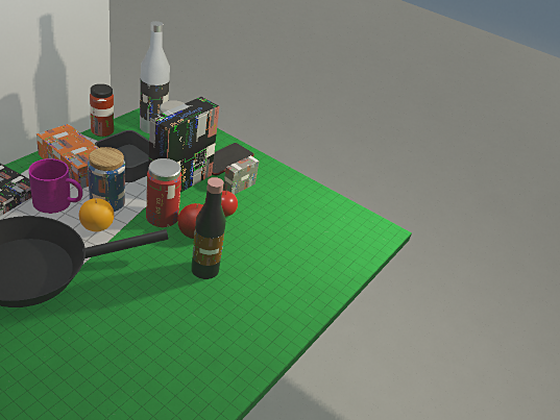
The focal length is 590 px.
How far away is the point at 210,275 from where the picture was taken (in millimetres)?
1227

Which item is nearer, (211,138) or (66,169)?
(66,169)

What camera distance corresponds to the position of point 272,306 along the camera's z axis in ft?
3.942

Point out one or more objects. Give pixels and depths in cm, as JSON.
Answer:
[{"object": "jar", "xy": [163, 193], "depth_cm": 126.6}, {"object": "mug", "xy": [52, 190], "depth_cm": 126.9}]

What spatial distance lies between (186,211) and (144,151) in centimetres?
33.7

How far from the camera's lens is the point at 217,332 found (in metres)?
1.125

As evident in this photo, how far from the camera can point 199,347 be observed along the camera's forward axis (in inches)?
42.95

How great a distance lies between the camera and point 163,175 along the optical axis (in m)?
1.243

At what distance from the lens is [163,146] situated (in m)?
1.318

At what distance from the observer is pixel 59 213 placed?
4.303 feet

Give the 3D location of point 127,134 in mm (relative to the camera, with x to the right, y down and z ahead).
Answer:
(-402, -198, 1543)

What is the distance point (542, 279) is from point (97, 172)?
211.9cm

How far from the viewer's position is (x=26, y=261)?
1177 millimetres

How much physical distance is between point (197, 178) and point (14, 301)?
56.0 centimetres

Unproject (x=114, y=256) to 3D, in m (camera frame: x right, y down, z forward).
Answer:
(-0.351, 0.099, 1.236)

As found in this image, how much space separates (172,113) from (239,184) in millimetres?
251
